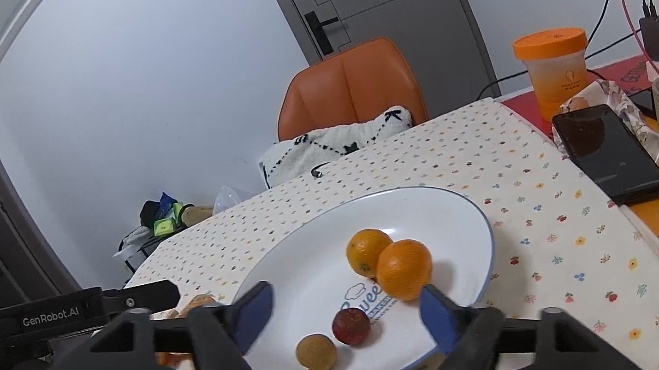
1. which one closer to camera, the small dark red fruit seen at <351, 325> or the white plate?
small dark red fruit
2. Give the depth of the dark phone seen at <600, 143> relative to the camera. Use metres.
0.252
3. Edge to edge, how wide is the small dark red fruit seen at <351, 325>, in metres?
0.024
